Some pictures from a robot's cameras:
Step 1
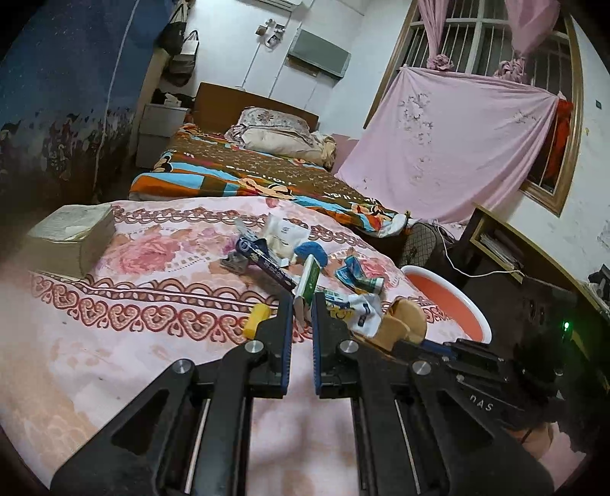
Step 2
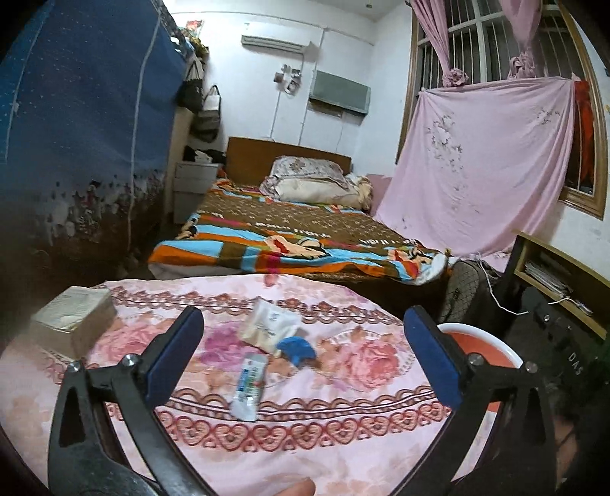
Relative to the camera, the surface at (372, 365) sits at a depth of 0.243 meters.
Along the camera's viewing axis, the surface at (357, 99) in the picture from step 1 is 1.989 meters out.
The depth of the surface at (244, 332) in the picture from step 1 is 0.163 meters.
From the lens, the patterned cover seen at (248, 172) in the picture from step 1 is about 1.095 meters away.
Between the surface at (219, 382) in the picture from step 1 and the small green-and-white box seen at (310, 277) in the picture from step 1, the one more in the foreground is the surface at (219, 382) in the picture from step 1.
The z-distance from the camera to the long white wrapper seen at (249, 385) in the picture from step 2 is 0.188 meters.
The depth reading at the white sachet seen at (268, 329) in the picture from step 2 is 0.267 meters.
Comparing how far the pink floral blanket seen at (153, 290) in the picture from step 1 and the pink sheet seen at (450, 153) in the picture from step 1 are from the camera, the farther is the pink sheet.
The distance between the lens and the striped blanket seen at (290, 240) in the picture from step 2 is 1.016 meters.
